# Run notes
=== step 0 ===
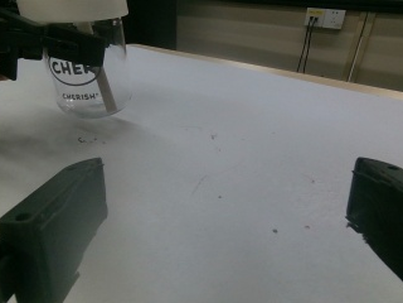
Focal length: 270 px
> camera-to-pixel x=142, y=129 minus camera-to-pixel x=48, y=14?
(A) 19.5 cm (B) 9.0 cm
(B) 9.0 cm
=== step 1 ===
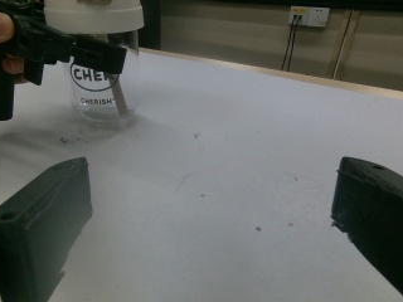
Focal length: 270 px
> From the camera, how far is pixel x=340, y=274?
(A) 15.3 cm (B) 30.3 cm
(A) 15.3 cm
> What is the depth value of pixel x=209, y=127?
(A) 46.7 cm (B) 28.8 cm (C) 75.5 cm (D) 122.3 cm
(B) 28.8 cm
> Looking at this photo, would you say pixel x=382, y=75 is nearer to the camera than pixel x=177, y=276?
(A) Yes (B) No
(B) No
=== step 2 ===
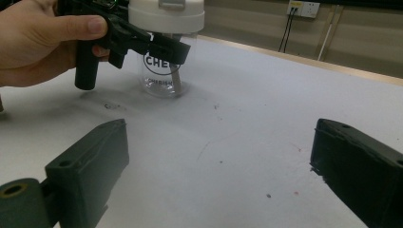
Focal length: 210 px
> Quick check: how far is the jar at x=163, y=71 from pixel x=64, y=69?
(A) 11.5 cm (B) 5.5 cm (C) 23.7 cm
(A) 11.5 cm
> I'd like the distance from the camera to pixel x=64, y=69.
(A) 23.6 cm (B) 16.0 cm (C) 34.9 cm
(A) 23.6 cm
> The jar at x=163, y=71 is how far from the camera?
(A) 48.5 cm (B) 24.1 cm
(B) 24.1 cm
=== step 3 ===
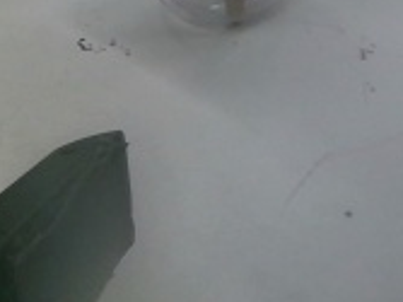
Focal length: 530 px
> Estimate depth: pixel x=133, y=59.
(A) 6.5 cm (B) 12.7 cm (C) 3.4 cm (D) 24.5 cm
(D) 24.5 cm
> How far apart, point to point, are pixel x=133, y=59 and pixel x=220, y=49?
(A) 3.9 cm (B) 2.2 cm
(A) 3.9 cm
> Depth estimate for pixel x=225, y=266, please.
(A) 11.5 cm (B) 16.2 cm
(B) 16.2 cm
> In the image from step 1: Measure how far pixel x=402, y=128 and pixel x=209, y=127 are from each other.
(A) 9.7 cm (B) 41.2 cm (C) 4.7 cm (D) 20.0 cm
(D) 20.0 cm
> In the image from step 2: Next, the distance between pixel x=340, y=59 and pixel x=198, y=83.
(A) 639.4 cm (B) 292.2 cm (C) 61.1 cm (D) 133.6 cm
(D) 133.6 cm
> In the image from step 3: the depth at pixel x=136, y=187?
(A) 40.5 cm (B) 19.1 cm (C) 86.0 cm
(B) 19.1 cm
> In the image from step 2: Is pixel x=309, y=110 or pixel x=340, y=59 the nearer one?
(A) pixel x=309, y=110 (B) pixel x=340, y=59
(A) pixel x=309, y=110
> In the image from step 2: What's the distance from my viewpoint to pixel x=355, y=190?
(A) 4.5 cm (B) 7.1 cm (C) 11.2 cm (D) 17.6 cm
(B) 7.1 cm
